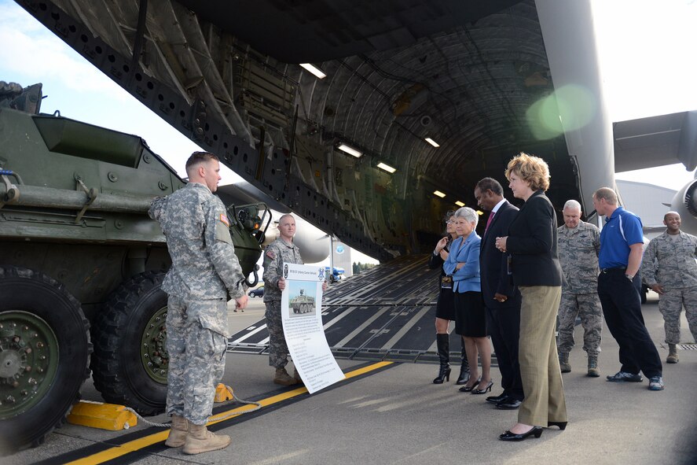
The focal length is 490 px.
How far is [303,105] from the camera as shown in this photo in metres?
12.8

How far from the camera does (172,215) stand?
3154 mm

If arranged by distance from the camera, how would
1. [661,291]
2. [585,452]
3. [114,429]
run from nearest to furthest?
1. [585,452]
2. [114,429]
3. [661,291]

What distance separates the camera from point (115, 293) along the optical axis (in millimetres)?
3840

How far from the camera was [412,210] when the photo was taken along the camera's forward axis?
19500 mm

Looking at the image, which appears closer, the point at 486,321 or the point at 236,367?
the point at 486,321

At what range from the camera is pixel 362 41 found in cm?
1058

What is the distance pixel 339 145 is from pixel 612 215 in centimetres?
1030

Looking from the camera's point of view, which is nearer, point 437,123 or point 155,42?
point 155,42

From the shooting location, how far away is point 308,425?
3.50 m

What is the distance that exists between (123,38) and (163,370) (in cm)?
669

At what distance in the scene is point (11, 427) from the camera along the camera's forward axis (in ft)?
9.38

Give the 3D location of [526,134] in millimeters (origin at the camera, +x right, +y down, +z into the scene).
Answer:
(7682, -4230, 21016)

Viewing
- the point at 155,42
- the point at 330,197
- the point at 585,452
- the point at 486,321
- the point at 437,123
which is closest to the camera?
the point at 585,452

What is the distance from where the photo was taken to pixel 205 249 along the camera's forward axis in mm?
3180

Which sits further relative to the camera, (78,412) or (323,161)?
(323,161)

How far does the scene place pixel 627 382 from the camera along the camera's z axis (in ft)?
15.2

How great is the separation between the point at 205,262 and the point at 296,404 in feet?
5.54

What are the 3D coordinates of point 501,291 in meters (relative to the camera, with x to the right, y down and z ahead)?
(1.12, 0.43, 3.57)

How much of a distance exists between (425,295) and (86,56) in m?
7.01

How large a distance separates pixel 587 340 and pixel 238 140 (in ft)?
25.8

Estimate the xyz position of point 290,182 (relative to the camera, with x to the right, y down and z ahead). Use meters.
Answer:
(-1.44, -1.23, 12.11)

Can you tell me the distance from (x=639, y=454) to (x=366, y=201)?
13614mm
